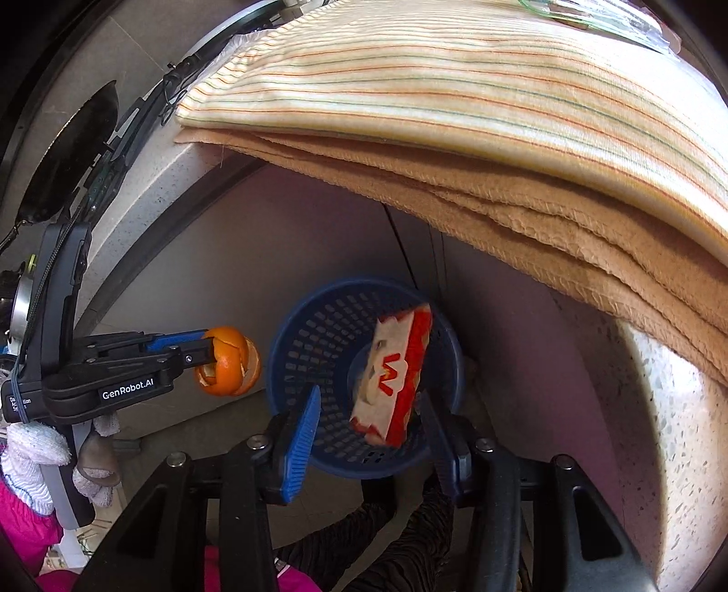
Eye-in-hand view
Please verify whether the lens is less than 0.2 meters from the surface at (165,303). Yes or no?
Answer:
no
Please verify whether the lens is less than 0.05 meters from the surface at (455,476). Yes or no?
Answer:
no
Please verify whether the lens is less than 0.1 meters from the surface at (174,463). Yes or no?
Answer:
yes
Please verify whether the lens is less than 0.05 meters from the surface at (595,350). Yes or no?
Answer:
no
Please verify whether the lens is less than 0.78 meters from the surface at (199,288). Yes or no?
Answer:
yes
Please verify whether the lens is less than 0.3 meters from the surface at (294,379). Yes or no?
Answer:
no
